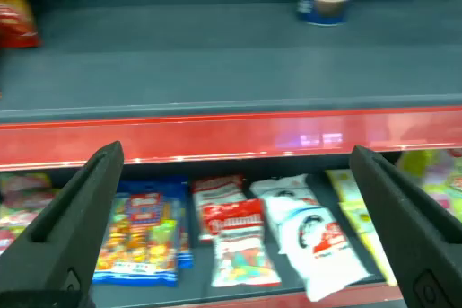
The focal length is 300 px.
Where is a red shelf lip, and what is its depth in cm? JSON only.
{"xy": [161, 139], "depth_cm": 23.1}
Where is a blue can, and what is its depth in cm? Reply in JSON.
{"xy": [321, 13], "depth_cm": 34.2}
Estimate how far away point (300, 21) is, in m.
0.36
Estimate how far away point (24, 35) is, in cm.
30.9
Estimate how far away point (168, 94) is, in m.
0.25
